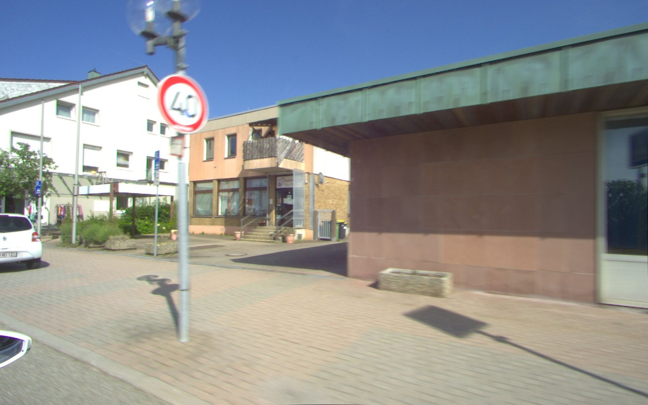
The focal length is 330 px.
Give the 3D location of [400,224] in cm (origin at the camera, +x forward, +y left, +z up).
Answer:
(662, -152, -30)

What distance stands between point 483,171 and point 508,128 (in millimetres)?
798

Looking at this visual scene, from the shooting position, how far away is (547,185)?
539 cm

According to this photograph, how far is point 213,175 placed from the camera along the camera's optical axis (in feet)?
73.4

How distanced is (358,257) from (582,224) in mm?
3877

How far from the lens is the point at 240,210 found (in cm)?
2100

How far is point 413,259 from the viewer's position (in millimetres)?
6461

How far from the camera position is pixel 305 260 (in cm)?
1018

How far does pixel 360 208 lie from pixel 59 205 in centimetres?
2291

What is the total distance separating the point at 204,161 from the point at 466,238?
2041cm

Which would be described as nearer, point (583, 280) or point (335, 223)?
point (583, 280)

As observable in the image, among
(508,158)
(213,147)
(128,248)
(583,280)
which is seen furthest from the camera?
(213,147)

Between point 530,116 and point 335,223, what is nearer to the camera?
point 530,116

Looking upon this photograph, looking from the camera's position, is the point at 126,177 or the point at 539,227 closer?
the point at 539,227

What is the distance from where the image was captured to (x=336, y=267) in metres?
8.67

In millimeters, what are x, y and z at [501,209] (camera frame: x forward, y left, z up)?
(5705, -3041, -17)

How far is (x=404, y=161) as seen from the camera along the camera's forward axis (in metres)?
6.62

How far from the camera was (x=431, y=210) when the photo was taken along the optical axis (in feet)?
20.8

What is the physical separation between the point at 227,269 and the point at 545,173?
23.8ft

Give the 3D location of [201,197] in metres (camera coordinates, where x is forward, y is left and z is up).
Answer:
(23.43, 8.65, 0.79)

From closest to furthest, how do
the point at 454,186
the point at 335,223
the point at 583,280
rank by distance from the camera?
the point at 583,280 → the point at 454,186 → the point at 335,223

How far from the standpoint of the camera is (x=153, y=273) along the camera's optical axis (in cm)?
817

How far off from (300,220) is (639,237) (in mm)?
14387
